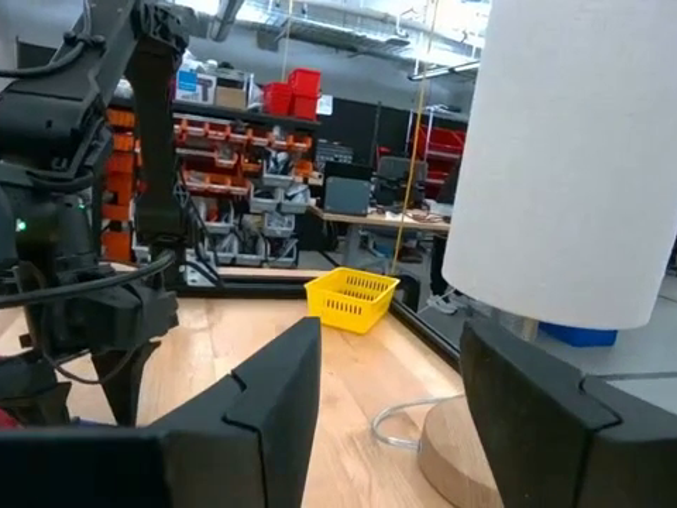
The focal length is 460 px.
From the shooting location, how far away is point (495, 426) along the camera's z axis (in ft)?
0.275

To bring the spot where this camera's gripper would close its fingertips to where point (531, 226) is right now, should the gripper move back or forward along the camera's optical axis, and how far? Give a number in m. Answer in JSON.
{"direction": "forward", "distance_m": 0.179}

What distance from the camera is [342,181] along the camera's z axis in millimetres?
2388

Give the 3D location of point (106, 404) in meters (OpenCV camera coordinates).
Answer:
(-0.216, 0.140, 0.423)

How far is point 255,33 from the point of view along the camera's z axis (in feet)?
15.543

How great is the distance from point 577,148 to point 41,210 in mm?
347

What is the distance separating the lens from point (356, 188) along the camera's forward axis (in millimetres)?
2409

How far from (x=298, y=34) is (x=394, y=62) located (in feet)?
3.690

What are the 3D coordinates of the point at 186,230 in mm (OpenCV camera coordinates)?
(-230, -35, 695)

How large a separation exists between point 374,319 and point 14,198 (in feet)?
1.646

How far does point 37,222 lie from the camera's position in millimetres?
301

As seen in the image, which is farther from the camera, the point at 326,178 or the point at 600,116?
the point at 326,178

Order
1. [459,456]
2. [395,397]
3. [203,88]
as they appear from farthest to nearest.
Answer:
[203,88]
[395,397]
[459,456]

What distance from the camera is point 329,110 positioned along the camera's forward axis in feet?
16.176

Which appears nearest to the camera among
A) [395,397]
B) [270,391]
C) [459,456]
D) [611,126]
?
[270,391]

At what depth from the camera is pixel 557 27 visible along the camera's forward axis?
0.267 meters

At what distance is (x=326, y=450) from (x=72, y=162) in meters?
0.307

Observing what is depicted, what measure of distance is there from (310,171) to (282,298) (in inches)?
69.53

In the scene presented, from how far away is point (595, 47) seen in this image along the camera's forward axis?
0.846 ft

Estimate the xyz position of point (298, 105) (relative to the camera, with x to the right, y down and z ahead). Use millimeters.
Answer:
(-207, -774, 2369)

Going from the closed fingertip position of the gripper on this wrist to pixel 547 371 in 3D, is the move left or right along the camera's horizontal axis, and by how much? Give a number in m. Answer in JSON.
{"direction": "right", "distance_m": 0.022}

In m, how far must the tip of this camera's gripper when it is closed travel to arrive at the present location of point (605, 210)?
0.227

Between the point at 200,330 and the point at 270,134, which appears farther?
the point at 270,134

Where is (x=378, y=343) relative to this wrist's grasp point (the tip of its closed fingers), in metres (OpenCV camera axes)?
(0.045, 0.108, 0.536)

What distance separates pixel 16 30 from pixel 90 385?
5.001 meters

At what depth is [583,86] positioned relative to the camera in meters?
0.264

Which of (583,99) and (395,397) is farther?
(395,397)
